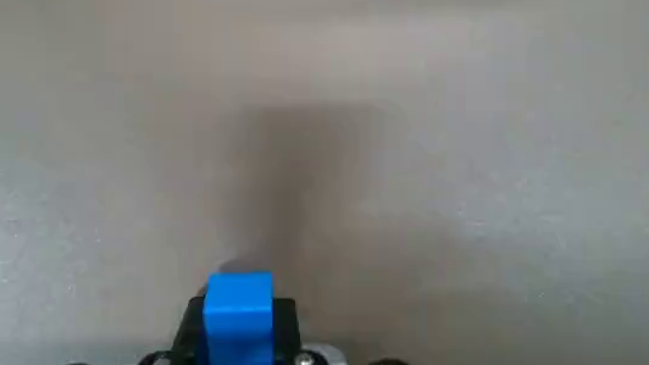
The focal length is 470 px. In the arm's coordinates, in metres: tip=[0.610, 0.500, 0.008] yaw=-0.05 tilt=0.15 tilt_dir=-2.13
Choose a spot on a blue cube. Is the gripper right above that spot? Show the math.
Blue cube: at (240, 338)
Going straight down, the gripper lands at: (246, 317)
Error right in the image: about 0.002 m
Error up in the image: about 0.011 m, ignoring height (the point only appears below the landing spot because of the viewpoint)
Image right, in the arm's axes = (cos(yaw), sin(yaw)) = (cos(-0.05), sin(-0.05)) = (0.999, -0.050)
Image up, in the arm's axes = (-sin(yaw), cos(yaw)) = (0.050, 0.999)
Move = error right * image right + error up * image up = 0.002 * (0.999, -0.050) + 0.011 * (0.050, 0.999) = (0.003, 0.011) m
New position = tip + move = (0.610, 0.500) + (0.003, 0.011) = (0.613, 0.511) m
Length of the move = sqrt(0.003^2 + 0.011^2) = 0.011 m
Lined up (within 0.02 m)? 0.011 < 0.02, so yes
